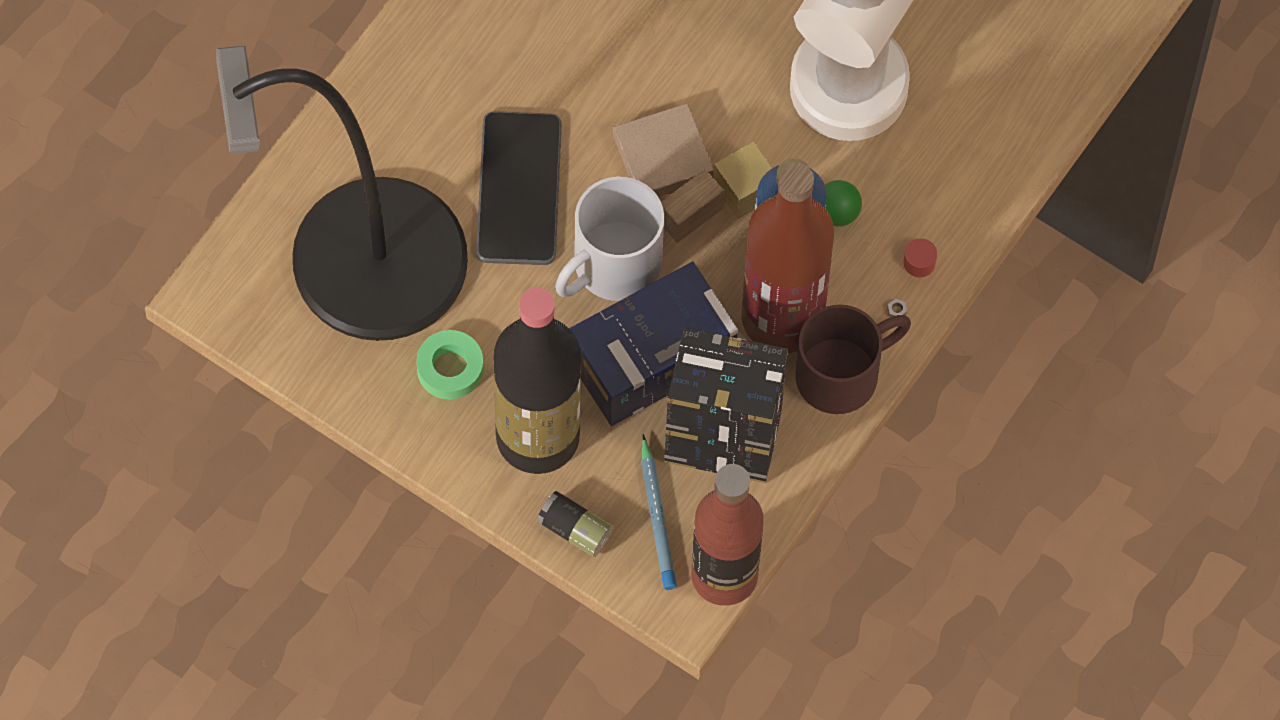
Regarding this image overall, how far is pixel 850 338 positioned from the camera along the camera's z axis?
498.3cm

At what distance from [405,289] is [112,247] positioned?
912 mm

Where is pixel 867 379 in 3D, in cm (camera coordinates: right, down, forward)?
(20.4, 1.7, 491.4)

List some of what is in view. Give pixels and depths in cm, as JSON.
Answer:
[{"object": "cube", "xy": [741, 178], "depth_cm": 500.8}, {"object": "cylinder", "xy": [920, 257], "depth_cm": 500.3}]

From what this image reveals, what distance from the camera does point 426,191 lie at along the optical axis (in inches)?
197.91

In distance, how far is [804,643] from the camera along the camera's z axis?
18.602ft

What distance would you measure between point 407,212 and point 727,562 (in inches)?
18.93

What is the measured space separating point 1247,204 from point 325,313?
4.253 ft

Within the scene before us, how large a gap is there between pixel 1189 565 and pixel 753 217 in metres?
1.05

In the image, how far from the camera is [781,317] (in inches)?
193.38

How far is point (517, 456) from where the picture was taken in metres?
4.91

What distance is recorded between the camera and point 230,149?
463.8 cm

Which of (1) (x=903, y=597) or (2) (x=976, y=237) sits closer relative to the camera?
(2) (x=976, y=237)

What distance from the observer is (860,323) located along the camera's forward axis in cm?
494.1

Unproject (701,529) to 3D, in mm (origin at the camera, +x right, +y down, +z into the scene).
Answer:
(53, 147, 4767)

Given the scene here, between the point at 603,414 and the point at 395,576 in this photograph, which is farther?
the point at 395,576

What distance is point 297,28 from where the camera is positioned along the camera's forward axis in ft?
19.46

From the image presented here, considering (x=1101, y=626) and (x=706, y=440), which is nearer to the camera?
(x=706, y=440)
